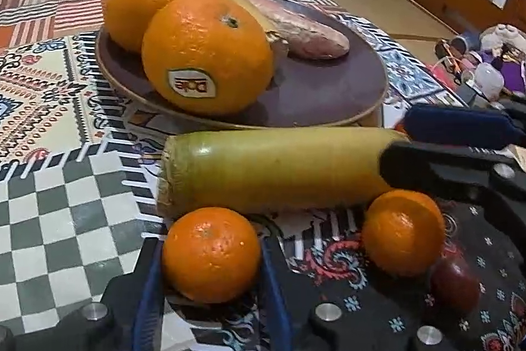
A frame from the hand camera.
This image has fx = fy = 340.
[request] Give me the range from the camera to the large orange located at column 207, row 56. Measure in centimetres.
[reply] 13.4cm
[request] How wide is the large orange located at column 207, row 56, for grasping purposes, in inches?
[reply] 2.3in
